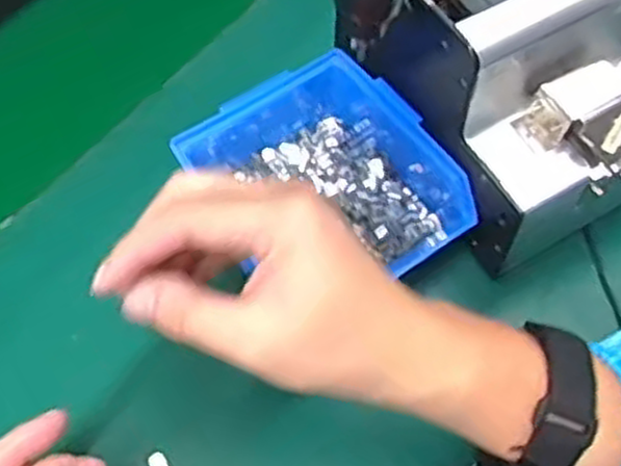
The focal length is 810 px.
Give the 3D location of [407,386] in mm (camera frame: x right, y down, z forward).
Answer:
(39, 60, 339)

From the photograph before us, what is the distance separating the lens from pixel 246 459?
1.429ft

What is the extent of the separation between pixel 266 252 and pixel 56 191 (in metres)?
0.224

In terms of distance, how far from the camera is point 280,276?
322 millimetres

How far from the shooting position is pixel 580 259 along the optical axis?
49.4 centimetres

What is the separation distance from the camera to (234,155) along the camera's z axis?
507 millimetres

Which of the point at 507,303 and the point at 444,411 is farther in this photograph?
the point at 507,303

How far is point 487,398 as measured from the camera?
34.8 centimetres

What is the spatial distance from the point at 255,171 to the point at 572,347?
216 millimetres

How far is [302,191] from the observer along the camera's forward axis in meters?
0.334

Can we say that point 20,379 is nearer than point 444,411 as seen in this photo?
No

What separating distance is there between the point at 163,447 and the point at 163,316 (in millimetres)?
129

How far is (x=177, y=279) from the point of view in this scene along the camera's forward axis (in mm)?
337

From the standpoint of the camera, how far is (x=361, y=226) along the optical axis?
482 mm

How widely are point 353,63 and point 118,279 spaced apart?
21.8cm

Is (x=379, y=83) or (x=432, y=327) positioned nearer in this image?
(x=432, y=327)

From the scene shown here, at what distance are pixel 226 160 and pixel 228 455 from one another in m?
0.173

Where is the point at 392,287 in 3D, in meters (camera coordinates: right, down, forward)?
(0.035, 0.022, 0.350)

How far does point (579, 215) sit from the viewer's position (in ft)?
1.546

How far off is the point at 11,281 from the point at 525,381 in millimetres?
301

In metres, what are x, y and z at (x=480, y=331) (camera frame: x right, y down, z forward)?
(0.074, 0.042, 0.362)
